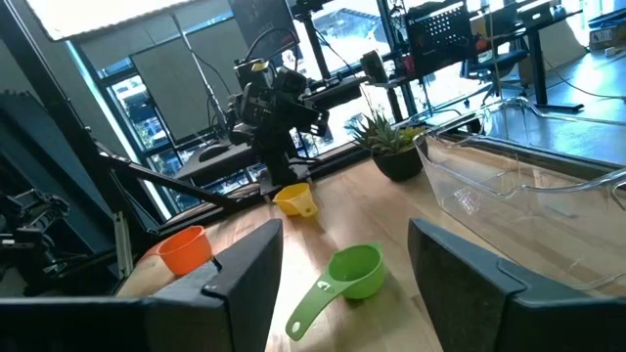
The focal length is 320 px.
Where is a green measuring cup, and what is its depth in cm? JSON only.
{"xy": [350, 262], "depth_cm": 38.8}
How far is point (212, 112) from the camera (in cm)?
307.6
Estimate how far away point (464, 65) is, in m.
3.155
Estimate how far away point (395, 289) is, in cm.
34.7
